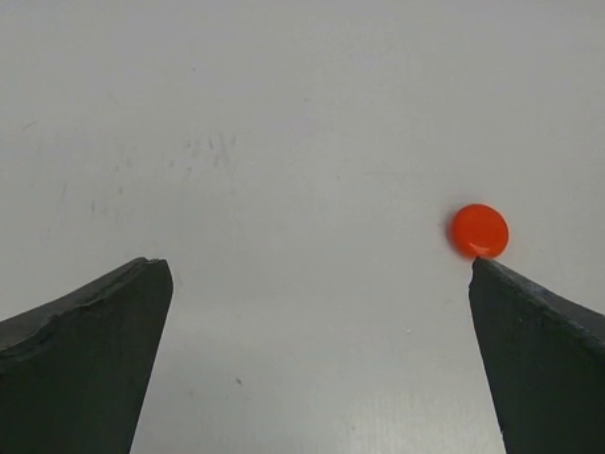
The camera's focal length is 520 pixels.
Q: what is distance of the point at (189, 31) to the camera
A: ~50.3 cm
Q: what is distance of the point at (211, 102) to the camera
A: ~47.4 cm
Q: what is distance of the point at (176, 379) to the camera
A: ~38.4 cm
Q: what is distance of the point at (150, 234) to the camera
A: ~42.3 cm
Q: what is distance of the point at (223, 162) to the camera
A: ~45.2 cm
